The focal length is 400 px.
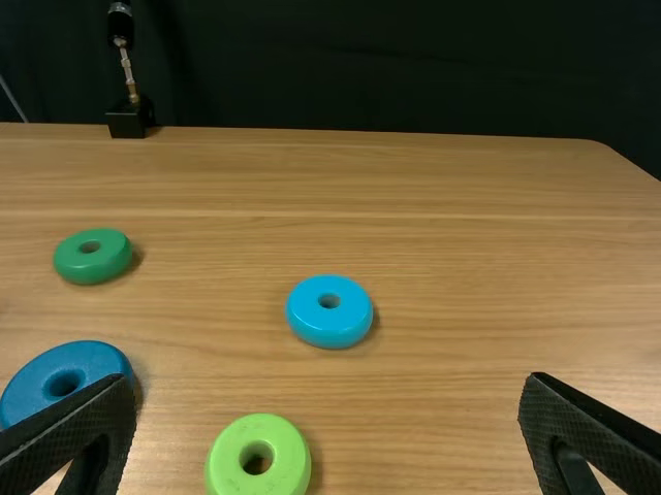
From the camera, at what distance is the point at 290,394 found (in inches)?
9.88

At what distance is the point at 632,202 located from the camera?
47.9cm

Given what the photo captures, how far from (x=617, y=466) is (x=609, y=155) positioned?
672 millimetres

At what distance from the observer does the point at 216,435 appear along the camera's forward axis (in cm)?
22.8

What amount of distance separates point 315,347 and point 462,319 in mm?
117

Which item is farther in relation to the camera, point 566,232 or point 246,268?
point 566,232

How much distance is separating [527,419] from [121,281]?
12.41 inches

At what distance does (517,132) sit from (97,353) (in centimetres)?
68.5

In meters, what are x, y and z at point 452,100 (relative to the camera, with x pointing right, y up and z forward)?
(0.208, 0.242, 0.646)

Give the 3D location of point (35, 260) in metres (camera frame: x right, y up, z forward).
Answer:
(-0.247, -0.009, 0.340)

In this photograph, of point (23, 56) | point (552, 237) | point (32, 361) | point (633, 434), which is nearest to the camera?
point (633, 434)

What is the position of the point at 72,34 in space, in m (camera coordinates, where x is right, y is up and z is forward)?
(-0.362, 0.311, 0.571)

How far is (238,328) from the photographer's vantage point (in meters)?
0.291

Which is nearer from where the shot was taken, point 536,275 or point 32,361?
point 32,361

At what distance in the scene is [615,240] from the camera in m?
0.411

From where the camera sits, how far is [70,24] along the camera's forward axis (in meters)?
0.565

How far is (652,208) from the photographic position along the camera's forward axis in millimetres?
467

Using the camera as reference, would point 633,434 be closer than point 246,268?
Yes

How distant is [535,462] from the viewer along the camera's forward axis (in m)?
0.088

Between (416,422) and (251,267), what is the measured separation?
7.16 inches

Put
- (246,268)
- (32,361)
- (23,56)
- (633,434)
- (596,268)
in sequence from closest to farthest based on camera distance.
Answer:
(633,434) → (32,361) → (246,268) → (596,268) → (23,56)

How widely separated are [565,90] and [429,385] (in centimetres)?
59.6

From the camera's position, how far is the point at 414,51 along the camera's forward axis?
23.86 inches
